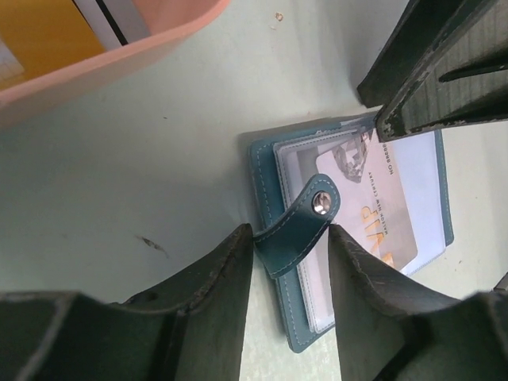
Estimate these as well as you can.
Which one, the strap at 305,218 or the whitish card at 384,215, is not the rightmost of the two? the strap
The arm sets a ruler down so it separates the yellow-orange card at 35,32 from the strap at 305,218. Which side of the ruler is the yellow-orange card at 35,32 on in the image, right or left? left
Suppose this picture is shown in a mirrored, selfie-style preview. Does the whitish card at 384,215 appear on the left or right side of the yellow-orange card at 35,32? left
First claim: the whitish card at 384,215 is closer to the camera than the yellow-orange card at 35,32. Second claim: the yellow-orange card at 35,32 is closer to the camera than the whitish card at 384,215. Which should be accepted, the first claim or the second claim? the second claim
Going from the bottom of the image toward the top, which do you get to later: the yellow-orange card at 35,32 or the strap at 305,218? the yellow-orange card
